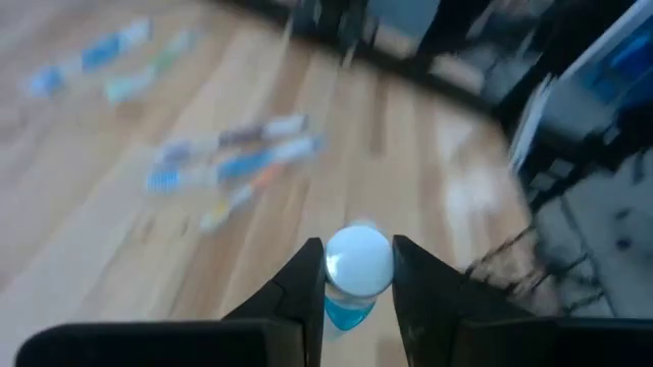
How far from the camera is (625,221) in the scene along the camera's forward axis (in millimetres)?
2313

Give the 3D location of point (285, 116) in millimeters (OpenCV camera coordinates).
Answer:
(-54, -88, 414)

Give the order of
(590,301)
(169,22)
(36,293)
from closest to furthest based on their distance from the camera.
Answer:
(36,293)
(169,22)
(590,301)

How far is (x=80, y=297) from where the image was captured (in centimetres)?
22.0

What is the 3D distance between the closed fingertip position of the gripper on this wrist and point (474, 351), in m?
0.058

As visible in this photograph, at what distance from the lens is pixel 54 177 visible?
0.262 m

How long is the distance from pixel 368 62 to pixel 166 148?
1.243 ft

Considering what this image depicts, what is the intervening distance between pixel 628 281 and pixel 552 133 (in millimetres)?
1902

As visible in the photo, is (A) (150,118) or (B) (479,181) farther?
(B) (479,181)

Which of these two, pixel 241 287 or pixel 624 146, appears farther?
pixel 624 146

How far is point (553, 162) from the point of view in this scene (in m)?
0.647

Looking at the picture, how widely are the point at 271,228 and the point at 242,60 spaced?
26.6 centimetres

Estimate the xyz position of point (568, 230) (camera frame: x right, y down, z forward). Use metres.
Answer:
(1.468, 0.270, 1.997)

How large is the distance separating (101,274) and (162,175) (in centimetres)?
9.9

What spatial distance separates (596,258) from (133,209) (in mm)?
2430

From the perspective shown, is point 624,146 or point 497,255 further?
point 624,146

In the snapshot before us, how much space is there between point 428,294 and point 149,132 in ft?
1.082

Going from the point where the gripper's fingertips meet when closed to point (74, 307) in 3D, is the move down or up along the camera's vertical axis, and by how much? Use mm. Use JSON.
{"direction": "down", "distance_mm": 60}

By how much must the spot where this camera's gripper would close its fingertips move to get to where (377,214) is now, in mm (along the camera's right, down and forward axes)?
(43, 12, 257)

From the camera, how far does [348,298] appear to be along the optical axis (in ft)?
0.314

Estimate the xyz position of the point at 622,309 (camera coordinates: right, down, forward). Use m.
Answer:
(1.550, 0.646, 1.721)

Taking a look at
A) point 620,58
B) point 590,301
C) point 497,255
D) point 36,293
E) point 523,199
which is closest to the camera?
point 36,293

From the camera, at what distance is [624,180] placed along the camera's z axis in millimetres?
2729

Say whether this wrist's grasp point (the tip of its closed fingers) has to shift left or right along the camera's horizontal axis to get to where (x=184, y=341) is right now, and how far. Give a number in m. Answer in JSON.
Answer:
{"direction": "left", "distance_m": 0.025}

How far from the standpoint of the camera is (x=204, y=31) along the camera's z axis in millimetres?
464

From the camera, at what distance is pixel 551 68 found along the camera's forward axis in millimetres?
530

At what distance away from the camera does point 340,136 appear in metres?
0.429
